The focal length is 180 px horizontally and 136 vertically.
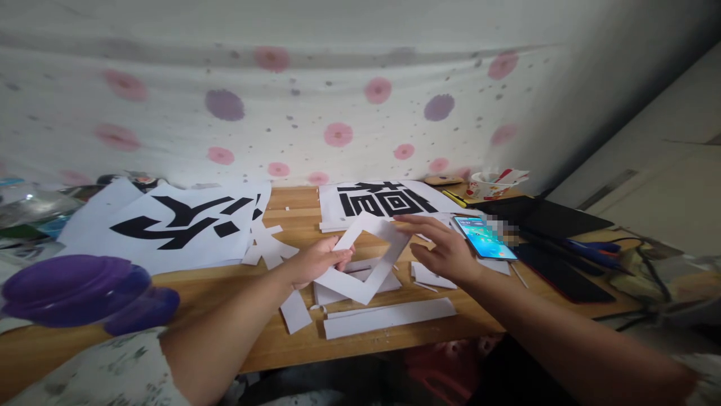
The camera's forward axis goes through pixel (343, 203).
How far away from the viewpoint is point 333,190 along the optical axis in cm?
63.9

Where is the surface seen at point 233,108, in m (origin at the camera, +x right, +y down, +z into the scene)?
(-0.288, -0.329, 0.464)

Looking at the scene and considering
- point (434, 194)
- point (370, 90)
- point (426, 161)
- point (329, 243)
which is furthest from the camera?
point (426, 161)

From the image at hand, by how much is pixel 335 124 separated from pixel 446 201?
0.461 meters

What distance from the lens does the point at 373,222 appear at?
289 millimetres

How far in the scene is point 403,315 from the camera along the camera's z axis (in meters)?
0.261

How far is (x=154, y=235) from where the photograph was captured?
412mm

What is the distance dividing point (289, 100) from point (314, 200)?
0.369 metres

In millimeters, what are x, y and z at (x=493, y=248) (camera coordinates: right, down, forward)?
(320, 126, 382)

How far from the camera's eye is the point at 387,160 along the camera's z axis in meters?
0.646

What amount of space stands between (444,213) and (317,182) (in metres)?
0.449

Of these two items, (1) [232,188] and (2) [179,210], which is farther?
(1) [232,188]

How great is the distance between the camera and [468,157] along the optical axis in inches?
27.31

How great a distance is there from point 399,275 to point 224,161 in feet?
2.137

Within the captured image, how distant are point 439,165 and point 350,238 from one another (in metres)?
0.613

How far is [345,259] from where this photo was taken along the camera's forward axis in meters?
0.265

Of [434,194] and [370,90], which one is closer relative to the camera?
[370,90]

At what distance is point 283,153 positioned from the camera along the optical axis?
57.9cm

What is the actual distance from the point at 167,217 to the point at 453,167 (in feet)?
3.176

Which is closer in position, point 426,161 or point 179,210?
point 179,210

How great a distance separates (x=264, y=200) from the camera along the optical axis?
573 mm

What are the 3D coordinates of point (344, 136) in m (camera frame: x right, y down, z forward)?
(0.000, -0.283, 0.565)

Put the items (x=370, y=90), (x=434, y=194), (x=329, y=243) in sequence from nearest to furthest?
(x=329, y=243) < (x=370, y=90) < (x=434, y=194)
